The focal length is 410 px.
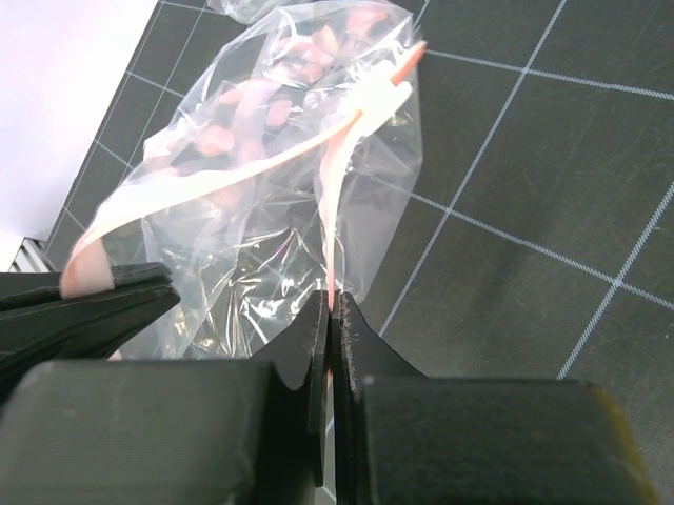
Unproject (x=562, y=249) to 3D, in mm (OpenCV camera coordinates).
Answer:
(134, -1, 244)

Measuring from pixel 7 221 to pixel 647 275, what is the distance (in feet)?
2.531

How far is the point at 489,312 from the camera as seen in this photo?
259 millimetres

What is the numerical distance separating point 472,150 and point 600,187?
0.083 meters

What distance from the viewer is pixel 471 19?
307 mm

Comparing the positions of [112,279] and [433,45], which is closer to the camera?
[112,279]

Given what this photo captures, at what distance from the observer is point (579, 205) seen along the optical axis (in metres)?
0.244

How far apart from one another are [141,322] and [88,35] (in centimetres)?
60.7

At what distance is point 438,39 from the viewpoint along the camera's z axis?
12.54 inches

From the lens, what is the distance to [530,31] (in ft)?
0.922

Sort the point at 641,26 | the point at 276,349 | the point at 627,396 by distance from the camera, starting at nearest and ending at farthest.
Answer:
the point at 276,349, the point at 627,396, the point at 641,26

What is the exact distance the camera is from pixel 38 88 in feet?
1.841

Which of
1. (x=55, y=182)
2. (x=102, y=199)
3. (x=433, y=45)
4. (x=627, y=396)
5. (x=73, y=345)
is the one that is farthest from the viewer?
(x=55, y=182)

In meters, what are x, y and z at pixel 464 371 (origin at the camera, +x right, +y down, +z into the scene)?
(0.080, 0.076, 0.259)

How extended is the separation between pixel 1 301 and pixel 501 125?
11.07 inches

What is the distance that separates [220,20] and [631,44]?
0.420 meters

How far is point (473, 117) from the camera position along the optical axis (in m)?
0.291

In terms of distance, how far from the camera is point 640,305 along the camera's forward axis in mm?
219

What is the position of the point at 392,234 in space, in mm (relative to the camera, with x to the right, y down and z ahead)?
(40, -13, 306)

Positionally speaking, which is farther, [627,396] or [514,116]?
[514,116]

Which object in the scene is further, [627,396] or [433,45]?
[433,45]

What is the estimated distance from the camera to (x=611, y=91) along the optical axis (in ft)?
0.811
